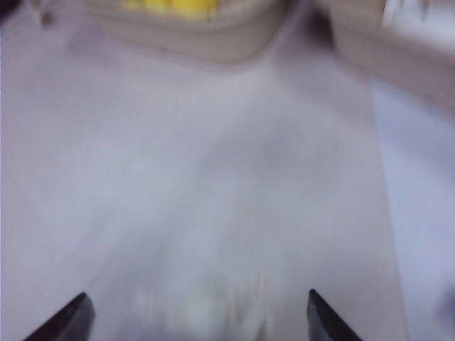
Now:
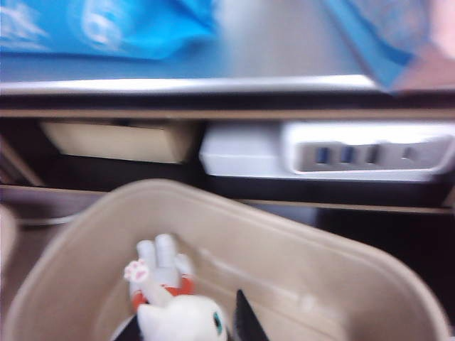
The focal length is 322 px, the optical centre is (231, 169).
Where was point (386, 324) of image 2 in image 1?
out of view
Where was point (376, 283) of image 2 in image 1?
out of view
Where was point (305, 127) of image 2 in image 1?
out of view
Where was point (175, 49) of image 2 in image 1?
out of view
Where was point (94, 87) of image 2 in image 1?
out of view
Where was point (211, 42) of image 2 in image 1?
out of view
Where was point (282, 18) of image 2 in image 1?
out of view
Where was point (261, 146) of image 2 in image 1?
out of view
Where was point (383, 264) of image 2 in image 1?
out of view
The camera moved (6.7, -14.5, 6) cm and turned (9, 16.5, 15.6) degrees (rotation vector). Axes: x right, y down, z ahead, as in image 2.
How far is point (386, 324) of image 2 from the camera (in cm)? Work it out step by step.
Same point in image 1: out of view, so can't triangulate
Depth ≈ 14.6 cm
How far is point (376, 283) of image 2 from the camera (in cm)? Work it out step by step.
Same point in image 1: out of view, so can't triangulate
Depth ≈ 15.0 cm
